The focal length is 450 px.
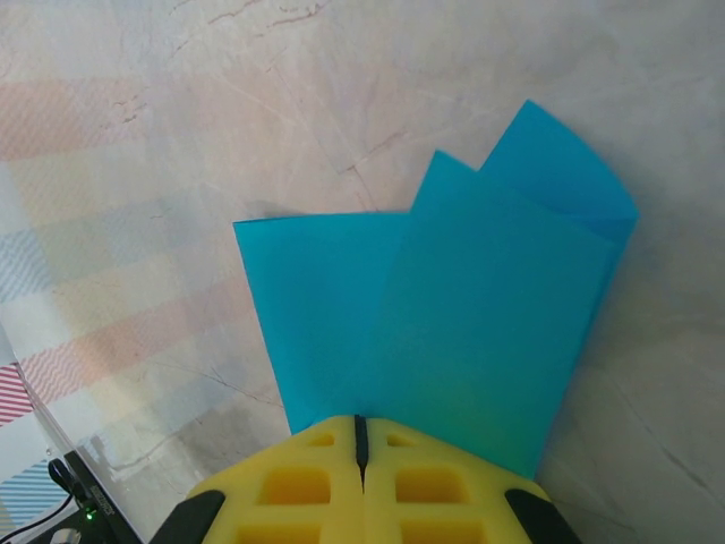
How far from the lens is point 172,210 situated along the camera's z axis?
12.0 centimetres

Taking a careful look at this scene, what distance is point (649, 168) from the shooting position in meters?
0.045

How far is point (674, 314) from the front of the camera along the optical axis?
0.048 metres

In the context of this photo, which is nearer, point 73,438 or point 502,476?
point 502,476

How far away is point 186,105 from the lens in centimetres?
9.8

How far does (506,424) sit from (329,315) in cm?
3.7

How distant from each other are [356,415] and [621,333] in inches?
2.05

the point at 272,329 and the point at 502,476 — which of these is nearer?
the point at 502,476

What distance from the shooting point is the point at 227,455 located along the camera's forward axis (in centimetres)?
15.8

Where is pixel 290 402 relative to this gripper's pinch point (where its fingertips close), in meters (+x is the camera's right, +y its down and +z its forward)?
(-0.017, -0.004, 0.014)

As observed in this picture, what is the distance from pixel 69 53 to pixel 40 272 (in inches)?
7.49

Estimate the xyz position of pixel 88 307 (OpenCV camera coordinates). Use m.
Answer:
(-0.134, 0.017, 0.220)

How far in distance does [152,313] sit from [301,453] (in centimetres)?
10.9

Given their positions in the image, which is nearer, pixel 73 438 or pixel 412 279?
pixel 412 279

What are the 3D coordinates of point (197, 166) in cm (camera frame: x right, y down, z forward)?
(-3.7, -2.5, 10.3)

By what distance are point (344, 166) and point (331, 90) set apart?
0.46 inches

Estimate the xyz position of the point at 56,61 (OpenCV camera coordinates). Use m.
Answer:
(-0.095, -0.067, 0.140)

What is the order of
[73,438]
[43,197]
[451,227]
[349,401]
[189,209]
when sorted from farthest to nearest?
[73,438], [43,197], [189,209], [349,401], [451,227]

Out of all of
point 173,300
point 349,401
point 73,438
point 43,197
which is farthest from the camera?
point 73,438

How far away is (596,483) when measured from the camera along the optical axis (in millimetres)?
61

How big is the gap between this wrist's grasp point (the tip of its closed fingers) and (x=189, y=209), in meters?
0.071

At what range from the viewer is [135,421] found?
235 millimetres

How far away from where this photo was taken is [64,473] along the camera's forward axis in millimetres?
456

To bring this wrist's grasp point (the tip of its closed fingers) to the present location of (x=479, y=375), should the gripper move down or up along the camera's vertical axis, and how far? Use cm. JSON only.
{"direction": "up", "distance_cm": 2.0}

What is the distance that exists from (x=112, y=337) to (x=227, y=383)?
0.104 metres

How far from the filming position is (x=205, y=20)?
8.4 centimetres

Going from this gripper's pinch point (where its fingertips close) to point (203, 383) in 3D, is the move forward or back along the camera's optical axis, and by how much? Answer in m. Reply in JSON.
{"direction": "forward", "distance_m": 0.056}
